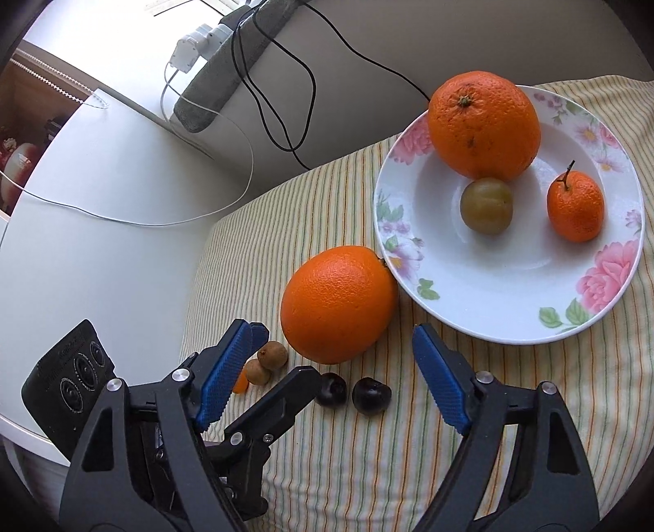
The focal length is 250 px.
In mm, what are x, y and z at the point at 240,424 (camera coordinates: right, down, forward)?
(-38, 71, 87)

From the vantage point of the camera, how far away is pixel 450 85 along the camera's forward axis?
10.8cm

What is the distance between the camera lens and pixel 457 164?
0.413 feet

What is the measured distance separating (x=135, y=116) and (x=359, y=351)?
55.4 cm

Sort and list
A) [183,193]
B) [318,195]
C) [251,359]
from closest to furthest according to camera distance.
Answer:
[251,359] < [318,195] < [183,193]

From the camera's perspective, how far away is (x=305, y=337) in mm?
133

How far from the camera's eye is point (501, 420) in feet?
0.15

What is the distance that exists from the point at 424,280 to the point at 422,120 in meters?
0.12

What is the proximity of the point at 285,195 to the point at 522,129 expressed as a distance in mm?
261

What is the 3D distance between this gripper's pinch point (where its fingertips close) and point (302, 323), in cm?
1.6

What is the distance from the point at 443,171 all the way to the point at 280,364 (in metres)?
0.20

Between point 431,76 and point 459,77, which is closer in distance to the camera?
point 459,77

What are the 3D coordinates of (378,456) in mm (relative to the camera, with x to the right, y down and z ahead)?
(30, 122, 118)

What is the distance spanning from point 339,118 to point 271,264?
26.1 centimetres

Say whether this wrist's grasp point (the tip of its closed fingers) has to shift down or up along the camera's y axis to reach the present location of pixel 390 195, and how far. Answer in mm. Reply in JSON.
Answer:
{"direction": "up", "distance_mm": 78}

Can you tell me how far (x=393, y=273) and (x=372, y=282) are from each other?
0.01m

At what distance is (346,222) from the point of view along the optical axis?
217mm

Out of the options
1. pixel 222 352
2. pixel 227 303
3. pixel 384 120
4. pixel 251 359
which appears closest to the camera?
pixel 222 352

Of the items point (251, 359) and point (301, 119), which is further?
point (301, 119)

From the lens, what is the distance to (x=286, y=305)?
0.465 feet

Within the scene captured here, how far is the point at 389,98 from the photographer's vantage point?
1.024 ft

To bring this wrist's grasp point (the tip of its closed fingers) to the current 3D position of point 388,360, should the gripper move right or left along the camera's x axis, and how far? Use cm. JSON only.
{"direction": "right", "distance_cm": 3.6}

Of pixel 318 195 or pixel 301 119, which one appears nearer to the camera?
pixel 318 195

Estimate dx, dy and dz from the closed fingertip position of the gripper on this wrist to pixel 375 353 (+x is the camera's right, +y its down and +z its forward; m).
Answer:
(0.029, 0.025, 0.026)

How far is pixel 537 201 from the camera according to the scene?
0.370 feet

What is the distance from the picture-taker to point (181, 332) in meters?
0.37

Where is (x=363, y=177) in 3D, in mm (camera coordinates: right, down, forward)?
(32, -76, 225)
